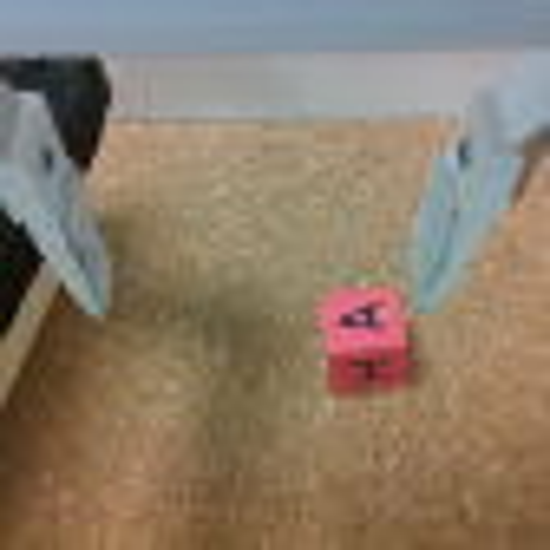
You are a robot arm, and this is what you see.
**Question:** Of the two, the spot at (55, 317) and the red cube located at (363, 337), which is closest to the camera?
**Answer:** the red cube located at (363, 337)

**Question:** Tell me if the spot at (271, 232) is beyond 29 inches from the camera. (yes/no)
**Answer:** no

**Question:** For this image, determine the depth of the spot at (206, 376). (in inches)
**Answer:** about 13.5 inches

